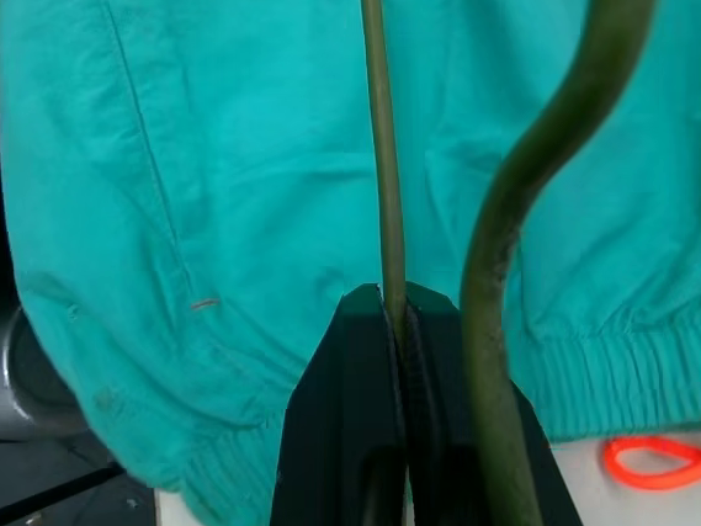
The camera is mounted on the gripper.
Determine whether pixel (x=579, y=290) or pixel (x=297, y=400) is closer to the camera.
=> pixel (x=297, y=400)
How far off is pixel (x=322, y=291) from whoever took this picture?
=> about 0.145 m
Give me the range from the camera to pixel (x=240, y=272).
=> about 0.145 m
